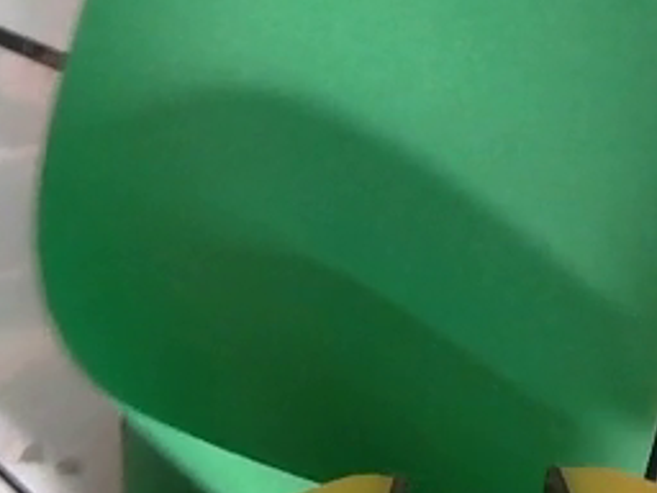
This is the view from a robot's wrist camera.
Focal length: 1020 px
Depth estimate for the spot at (6, 145), please. Answer in mm.
About 204 millimeters.
whats closer to the camera the spot at (370, 188) or the spot at (234, 329)
The spot at (370, 188).
For the log: distance between the spot at (234, 329) and the spot at (296, 442)? Answer in mm.
About 18 millimeters.
From where the camera sits, does the spot at (247, 437) lie nearer than the spot at (642, 383)? Yes or no?
No.
Calculate the distance from the spot at (370, 188) to the spot at (247, 437). Answer in mm.
About 44 millimeters.
What is the direct line distance between the spot at (14, 1) and the spot at (642, 383)? Answer in mm.
About 136 millimeters.
